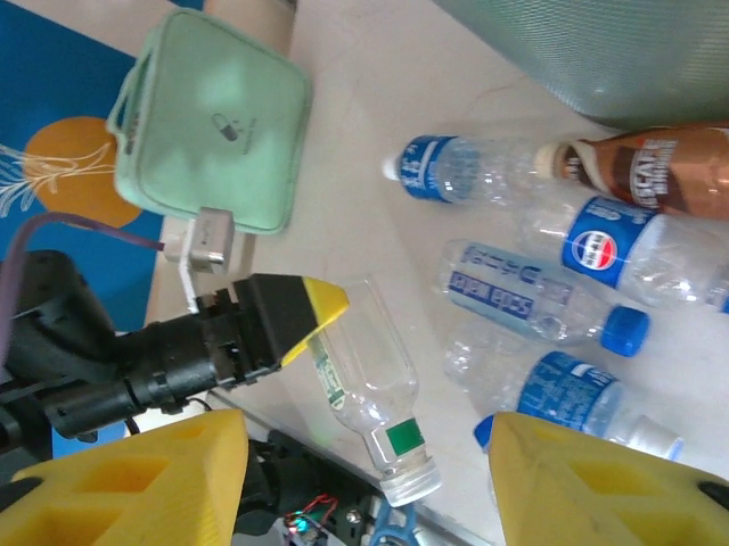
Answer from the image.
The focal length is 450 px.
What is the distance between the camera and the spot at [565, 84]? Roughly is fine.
About 11in

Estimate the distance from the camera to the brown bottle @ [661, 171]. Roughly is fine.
About 11in

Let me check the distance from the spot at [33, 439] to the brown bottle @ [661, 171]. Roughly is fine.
About 16in

